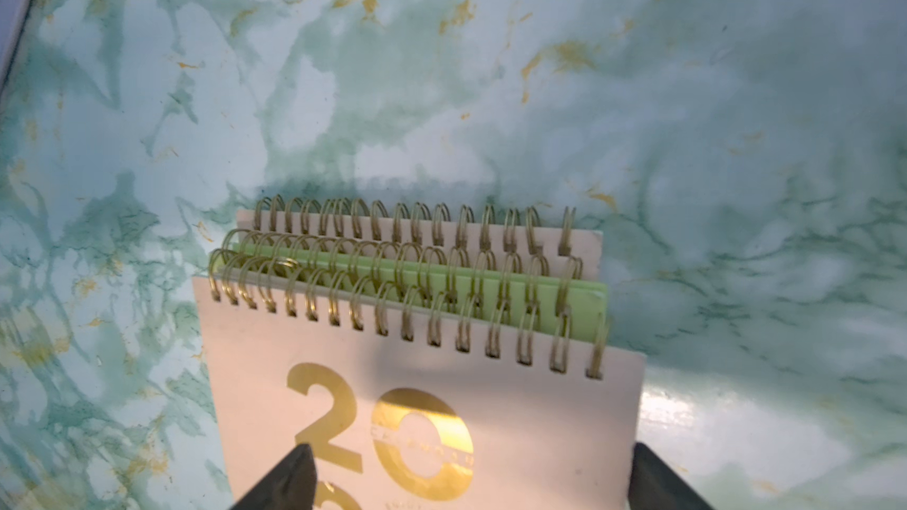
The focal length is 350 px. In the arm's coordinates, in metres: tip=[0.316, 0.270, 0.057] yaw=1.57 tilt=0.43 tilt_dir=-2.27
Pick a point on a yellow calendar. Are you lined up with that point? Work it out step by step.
Yellow calendar: at (481, 281)
Going straight down, the gripper lands at: (469, 447)
Error right in the picture ≈ 0.000 m
Error up in the picture ≈ 0.043 m
Picture right, in the arm's axes = (cos(yaw), sin(yaw)) = (cos(1.57), sin(1.57)) = (0.001, 1.000)
Picture up, in the arm's axes = (-sin(yaw), cos(yaw)) = (-1.000, 0.001)
Move = error right × picture right + error up × picture up = 0.000 × (0.001, 1.000) + 0.043 × (-1.000, 0.001) = (-0.043, 0.000) m
Target = tip + move = (0.316, 0.270) + (-0.043, 0.000) = (0.273, 0.270) m
Length of the move = √((-0.043)² + 0.000²) = 0.043 m
Lined up (within 0.02 m)? 0.043 ≥ 0.02, so no
